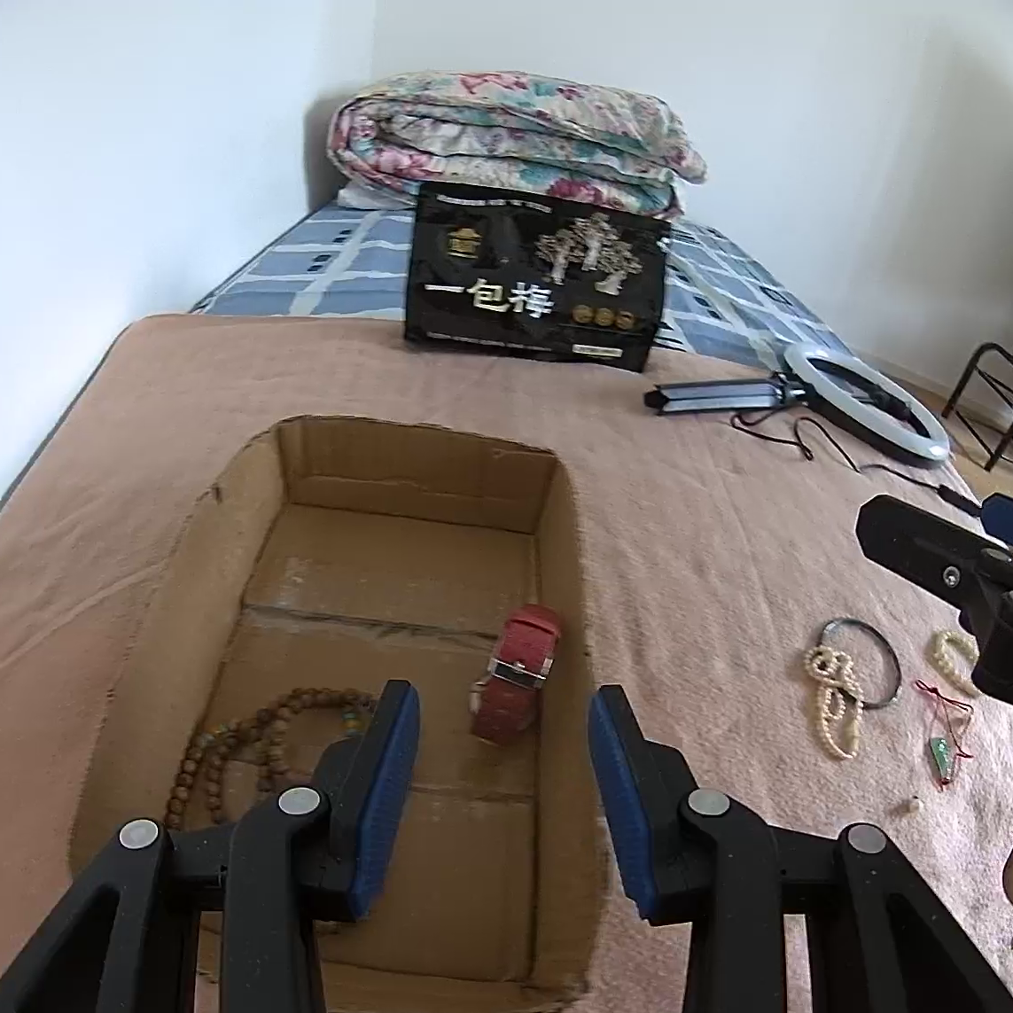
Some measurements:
Determine which object is narrower in real life: the red watch or the black snack bag at <510, 274>. The red watch.
Compared with the red watch, is the cardboard box at <353, 554> further right or left in the photo? Left.
The cardboard box at <353, 554> stays put; if you carried the black snack bag at <510, 274> there, would you move it right or left across the image? Left.
Judging by depth from the camera, is the red watch closer or farther than the black snack bag at <510, 274>? Closer.
Vertically in the image, from the black snack bag at <510, 274> to the red watch: up or down? Down.
Tell me whether the red watch has to head closer to the camera or farther from the camera to reach the cardboard box at <353, 554>. Farther.
In the image, to move the cardboard box at <353, 554> to the black snack bag at <510, 274>, is the direction down or up? Up.
